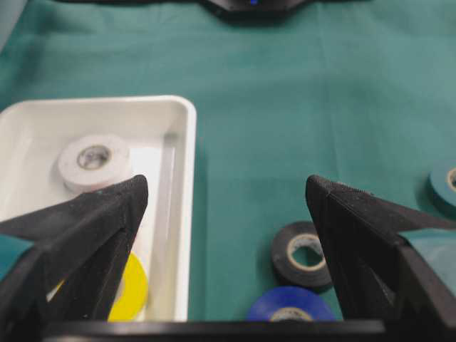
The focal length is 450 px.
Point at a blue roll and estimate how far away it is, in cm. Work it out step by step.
Location: (286, 303)
Endpoints: (254, 303), (325, 303)
Apparent span = 325 - 254 = 71 px
Real span ≈ 6.0 cm
Distance from the camera = focal length · real span / apparent span = 450 · 6.0 / 71 = 38.0 cm
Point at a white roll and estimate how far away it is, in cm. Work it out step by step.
Location: (94, 163)
Endpoints: (59, 173), (129, 150)
Apparent span = √((129 - 59)² + (173 - 150)²) = 74 px
Real span ≈ 7.7 cm
Distance from the camera = focal length · real span / apparent span = 450 · 7.7 / 74 = 46.8 cm
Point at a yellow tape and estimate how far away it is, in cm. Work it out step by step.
Location: (130, 302)
Endpoints: (123, 287), (147, 295)
Apparent span = √((147 - 123)² + (295 - 287)²) = 25 px
Real span ≈ 2.2 cm
Distance from the camera = focal length · real span / apparent span = 450 · 2.2 / 25 = 39.6 cm
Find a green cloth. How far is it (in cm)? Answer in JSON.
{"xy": [336, 90], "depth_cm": 58.5}
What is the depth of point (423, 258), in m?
0.090
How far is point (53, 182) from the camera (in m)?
0.500
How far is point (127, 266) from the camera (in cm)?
39.7
